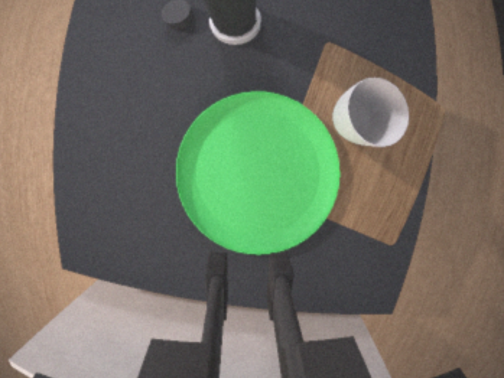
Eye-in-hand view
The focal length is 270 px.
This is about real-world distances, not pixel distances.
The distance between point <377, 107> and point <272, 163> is 20.8 cm.
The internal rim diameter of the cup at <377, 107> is 9.2 cm.
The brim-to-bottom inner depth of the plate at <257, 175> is 2.3 cm.
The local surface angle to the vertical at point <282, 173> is 90 deg.
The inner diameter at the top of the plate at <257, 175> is 27.6 cm.
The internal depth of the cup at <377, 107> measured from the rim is 11.5 cm.
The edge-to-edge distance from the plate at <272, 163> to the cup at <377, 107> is 1.5 cm.
